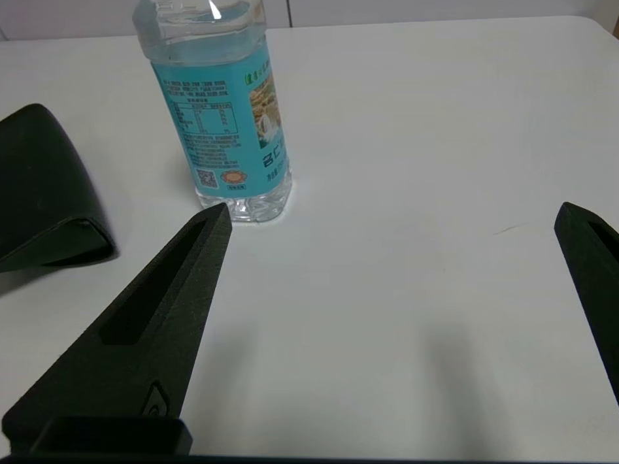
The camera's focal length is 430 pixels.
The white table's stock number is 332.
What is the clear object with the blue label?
A plastic bottle

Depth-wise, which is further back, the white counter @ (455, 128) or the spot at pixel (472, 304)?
the white counter @ (455, 128)

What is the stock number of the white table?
332

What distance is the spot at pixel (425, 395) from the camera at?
0.211 m

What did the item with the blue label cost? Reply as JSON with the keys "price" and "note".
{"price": null, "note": "The price can't be told from the photo."}

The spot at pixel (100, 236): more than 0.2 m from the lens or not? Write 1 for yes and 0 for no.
1

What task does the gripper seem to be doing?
Possibly reaching for something on the table

